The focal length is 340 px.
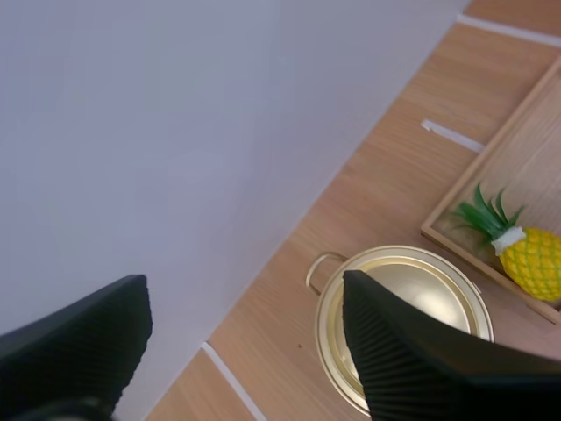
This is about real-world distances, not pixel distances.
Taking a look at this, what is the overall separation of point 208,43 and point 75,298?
24.7 cm

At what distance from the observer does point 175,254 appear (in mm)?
361

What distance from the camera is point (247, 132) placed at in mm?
336

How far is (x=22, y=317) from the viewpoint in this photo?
276 millimetres

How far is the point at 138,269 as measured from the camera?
33.5cm

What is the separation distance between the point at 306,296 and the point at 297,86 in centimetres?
27.1

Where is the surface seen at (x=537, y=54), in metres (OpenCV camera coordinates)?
(0.318, -0.196, 0.428)

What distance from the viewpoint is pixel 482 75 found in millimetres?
451

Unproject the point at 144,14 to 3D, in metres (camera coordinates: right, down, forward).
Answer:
(-0.092, -0.126, 0.217)

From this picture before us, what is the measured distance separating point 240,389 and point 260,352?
58 millimetres

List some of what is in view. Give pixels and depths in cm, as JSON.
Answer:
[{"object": "tray floor", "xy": [535, 175], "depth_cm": 38.3}, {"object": "pot", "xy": [422, 288], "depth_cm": 34.1}, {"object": "pineapple", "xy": [530, 261], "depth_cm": 31.4}]

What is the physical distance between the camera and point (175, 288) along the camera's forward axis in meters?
0.392

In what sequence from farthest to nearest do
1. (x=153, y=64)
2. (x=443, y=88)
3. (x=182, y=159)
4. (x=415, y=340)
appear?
(x=443, y=88) > (x=182, y=159) > (x=153, y=64) > (x=415, y=340)

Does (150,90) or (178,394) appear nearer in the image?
(150,90)

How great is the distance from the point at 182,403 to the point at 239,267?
22.6cm

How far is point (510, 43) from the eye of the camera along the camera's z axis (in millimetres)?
448

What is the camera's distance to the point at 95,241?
284mm

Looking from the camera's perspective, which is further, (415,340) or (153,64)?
(153,64)
